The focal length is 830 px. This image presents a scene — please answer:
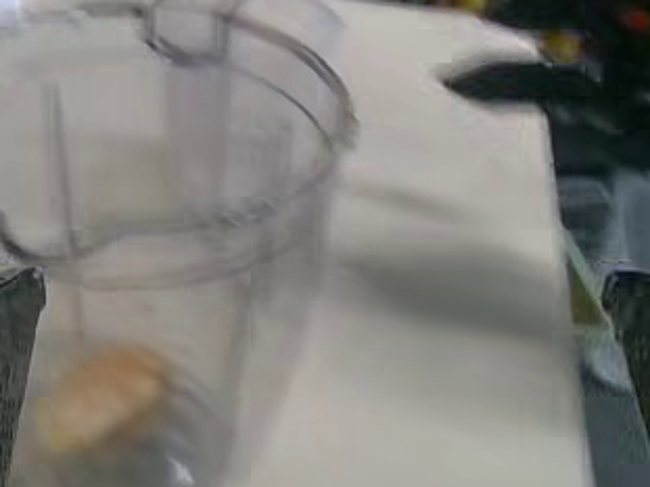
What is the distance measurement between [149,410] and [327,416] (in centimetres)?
14.5

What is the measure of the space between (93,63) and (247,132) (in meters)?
0.059

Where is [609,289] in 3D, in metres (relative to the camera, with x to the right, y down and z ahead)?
(0.034, 0.006, 0.104)

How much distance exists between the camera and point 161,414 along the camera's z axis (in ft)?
0.801

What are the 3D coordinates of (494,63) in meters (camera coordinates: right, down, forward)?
(0.085, -0.092, 0.429)

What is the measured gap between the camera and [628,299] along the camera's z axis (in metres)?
0.100

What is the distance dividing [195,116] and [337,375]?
15.3 cm

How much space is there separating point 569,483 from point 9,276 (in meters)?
0.326

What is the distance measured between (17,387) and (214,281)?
11.9 cm

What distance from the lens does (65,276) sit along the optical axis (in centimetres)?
19.1

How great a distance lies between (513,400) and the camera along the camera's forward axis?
0.399 meters

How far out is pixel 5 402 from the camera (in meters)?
0.084

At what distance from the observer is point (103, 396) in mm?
230

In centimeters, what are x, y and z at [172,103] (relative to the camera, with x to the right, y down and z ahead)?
(-5.5, -5.1, 29.6)

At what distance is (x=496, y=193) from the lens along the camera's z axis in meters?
0.532

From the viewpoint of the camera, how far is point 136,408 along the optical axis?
23.7cm

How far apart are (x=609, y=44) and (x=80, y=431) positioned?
29.4cm

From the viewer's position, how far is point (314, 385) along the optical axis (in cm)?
38.5
